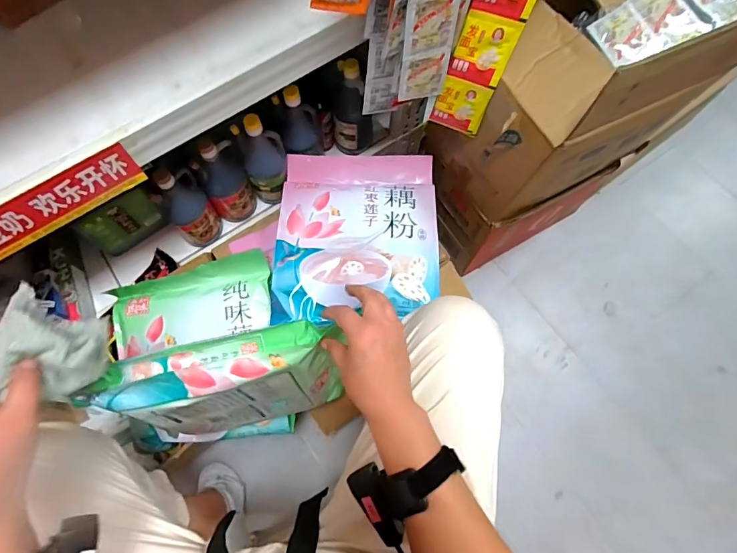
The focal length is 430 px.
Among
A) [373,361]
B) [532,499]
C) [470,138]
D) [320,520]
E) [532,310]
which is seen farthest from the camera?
[532,310]

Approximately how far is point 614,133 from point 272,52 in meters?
0.472

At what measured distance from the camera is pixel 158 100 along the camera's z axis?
53.7cm

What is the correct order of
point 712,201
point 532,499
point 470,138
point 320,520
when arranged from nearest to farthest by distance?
point 320,520 < point 470,138 < point 532,499 < point 712,201

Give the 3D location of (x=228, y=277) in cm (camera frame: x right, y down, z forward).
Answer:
(-24.1, 0.2, 72.4)

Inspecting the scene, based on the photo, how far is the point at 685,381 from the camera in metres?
0.950

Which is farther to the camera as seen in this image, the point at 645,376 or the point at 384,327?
the point at 645,376

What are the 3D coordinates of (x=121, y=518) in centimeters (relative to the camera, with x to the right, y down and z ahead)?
(-28.1, 27.5, 47.3)

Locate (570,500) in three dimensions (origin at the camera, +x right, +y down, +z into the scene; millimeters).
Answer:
(395, 440, 878)

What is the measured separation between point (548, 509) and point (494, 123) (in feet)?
2.420

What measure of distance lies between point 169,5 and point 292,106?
22.4cm

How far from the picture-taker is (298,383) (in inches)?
21.32

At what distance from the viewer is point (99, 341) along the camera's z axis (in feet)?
1.345

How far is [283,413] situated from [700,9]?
84.4 cm

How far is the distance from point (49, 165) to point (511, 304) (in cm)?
88.3

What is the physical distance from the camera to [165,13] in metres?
0.575

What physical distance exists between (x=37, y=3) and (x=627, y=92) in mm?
766

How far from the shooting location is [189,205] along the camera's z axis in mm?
756

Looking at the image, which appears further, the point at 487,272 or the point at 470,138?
the point at 487,272

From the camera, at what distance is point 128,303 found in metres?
0.730

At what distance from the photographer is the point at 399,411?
1.366ft

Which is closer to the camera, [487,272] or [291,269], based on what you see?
[291,269]

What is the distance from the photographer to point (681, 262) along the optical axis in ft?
3.304
